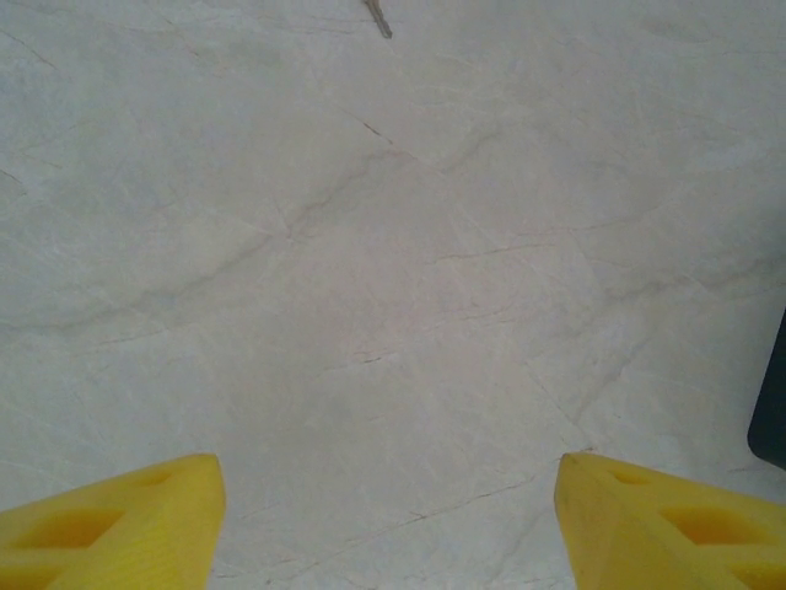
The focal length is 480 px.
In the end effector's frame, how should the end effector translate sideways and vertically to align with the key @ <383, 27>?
Left 0.1 cm, then up 8.9 cm.
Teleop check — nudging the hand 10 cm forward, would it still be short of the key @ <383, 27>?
Yep.
